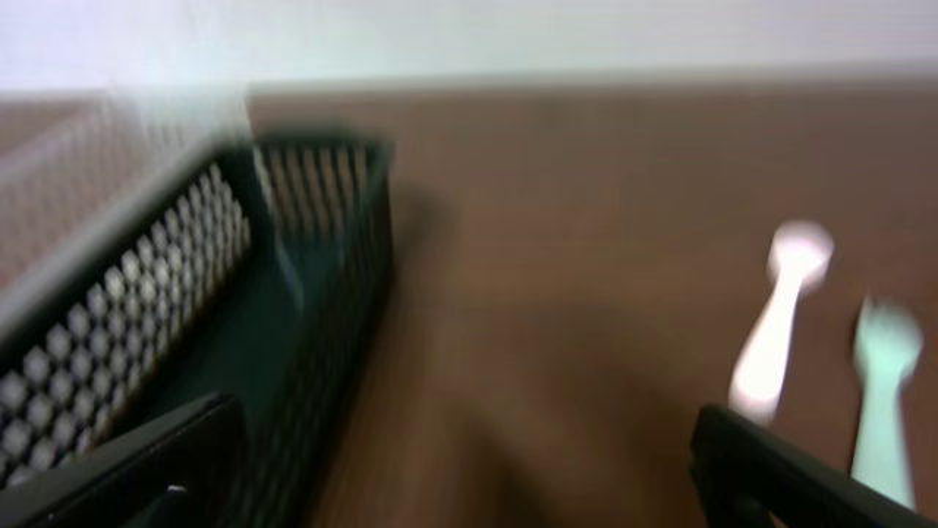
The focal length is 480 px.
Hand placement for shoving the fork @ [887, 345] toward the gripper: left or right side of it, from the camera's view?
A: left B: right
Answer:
B: right
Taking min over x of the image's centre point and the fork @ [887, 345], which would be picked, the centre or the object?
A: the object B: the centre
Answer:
B: the centre
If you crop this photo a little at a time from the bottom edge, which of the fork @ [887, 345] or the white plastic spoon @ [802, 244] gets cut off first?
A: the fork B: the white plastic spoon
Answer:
A: the fork
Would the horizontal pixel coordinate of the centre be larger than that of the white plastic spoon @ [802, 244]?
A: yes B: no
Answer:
B: no
